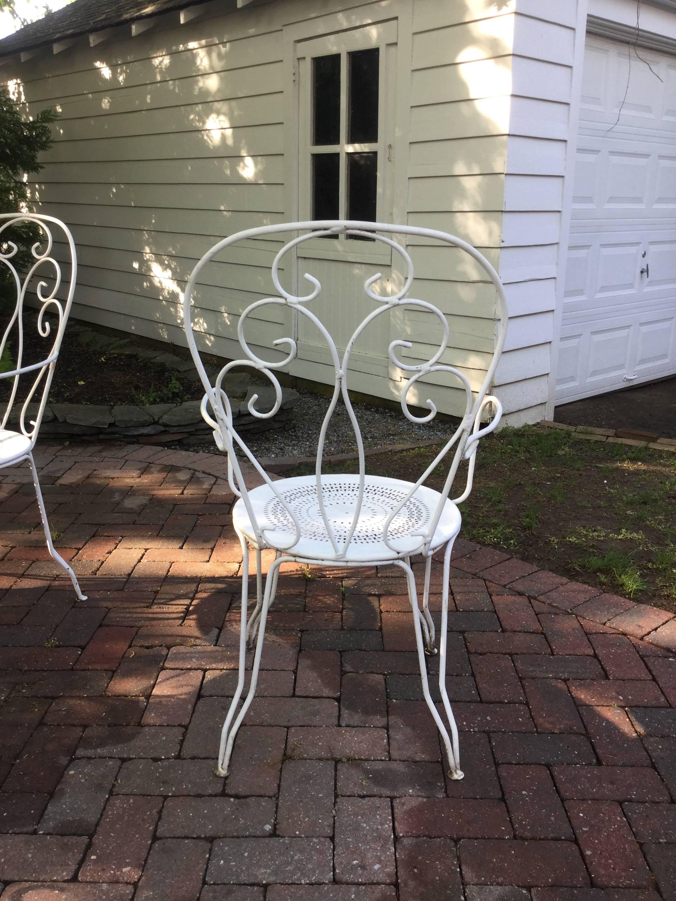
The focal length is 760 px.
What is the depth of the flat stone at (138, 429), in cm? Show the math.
Opposite edges: (106, 431), (164, 428)
True size ≈ 33.2 cm
Apparent size = √((164 - 106)² + (431 - 428)²) = 58 px
Distance from the camera = focal length × true size / apparent size = 760 × 33.2 / 58 = 435.0 cm
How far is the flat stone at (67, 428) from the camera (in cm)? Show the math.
Opposite edges: (40, 426), (102, 427)
True size ≈ 35.0 cm
Apparent size = √((102 - 40)² + (427 - 426)²) = 62 px
Distance from the camera = focal length × true size / apparent size = 760 × 35.0 / 62 = 429.0 cm
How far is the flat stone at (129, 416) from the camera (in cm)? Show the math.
Opposite edges: (113, 417), (150, 415)
True size ≈ 21.4 cm
Apparent size = √((150 - 113)² + (417 - 415)²) = 37 px
Distance from the camera = focal length × true size / apparent size = 760 × 21.4 / 37 = 439.6 cm
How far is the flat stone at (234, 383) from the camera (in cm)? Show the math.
Opposite edges: (221, 385), (249, 385)
True size ≈ 19.2 cm
Apparent size = 249 - 221 = 28 px
Distance from the camera = focal length × true size / apparent size = 760 × 19.2 / 28 = 521.1 cm
